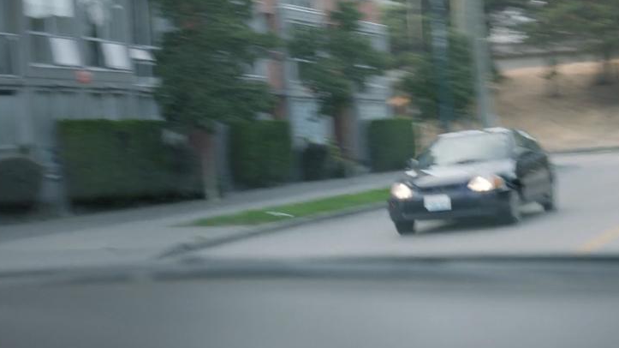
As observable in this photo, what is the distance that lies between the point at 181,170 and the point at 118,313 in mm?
24257

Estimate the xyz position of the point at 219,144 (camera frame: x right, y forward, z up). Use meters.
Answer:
(-2.54, 30.26, 0.84)

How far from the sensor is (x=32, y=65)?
2420 cm

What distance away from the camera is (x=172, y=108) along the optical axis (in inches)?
937

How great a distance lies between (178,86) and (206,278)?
67.5 ft

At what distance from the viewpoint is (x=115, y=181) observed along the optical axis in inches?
966

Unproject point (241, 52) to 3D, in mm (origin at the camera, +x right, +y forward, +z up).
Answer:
(-1485, 23139, 2628)

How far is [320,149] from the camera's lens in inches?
1353

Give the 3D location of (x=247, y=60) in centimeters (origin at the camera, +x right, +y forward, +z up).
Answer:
(-137, 2340, 249)

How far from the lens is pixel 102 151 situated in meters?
24.4

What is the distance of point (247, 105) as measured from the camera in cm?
2317

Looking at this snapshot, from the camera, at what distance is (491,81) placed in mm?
59683

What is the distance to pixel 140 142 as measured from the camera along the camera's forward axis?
84.3 ft

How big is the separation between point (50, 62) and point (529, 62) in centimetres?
4992

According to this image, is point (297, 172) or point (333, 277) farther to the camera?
point (297, 172)

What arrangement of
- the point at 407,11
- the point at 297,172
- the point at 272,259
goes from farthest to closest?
the point at 407,11 → the point at 297,172 → the point at 272,259

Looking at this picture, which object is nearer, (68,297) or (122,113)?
(68,297)

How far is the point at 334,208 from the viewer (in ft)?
69.8

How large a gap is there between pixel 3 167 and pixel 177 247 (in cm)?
781

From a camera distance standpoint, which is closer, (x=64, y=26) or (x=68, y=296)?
(x=68, y=296)

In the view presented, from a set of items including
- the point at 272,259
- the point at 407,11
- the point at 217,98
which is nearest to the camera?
the point at 272,259

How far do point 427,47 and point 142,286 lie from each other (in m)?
44.4

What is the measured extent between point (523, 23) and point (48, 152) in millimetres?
39773
